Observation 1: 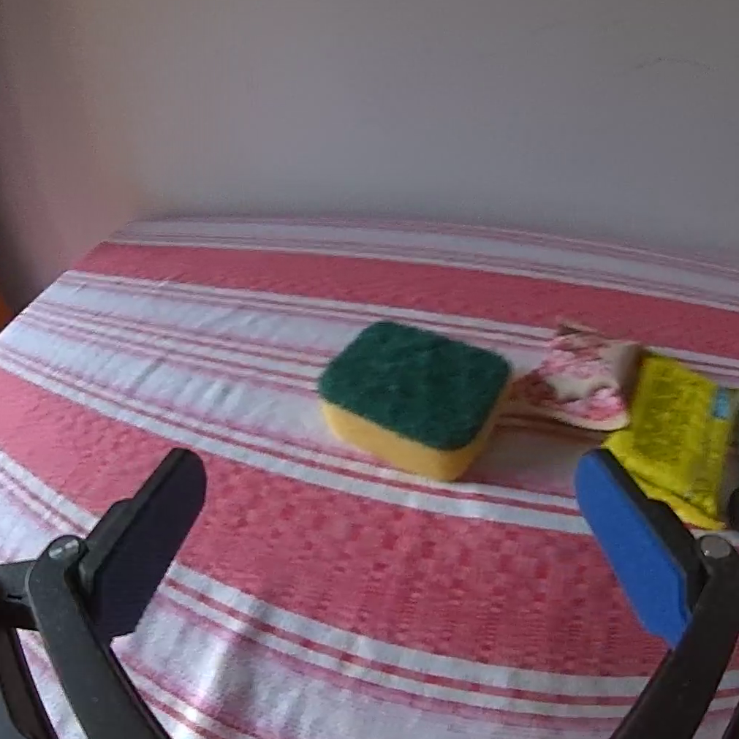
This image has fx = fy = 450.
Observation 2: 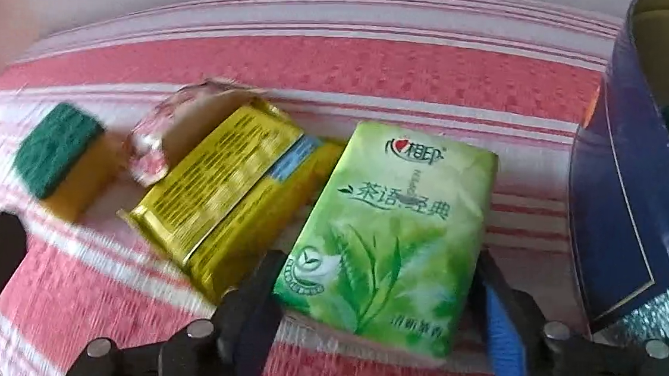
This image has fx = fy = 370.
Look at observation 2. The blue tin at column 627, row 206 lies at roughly 10 cm from the camera.
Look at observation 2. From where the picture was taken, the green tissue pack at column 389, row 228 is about 11 cm away.
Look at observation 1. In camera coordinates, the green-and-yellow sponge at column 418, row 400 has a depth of 18 cm.
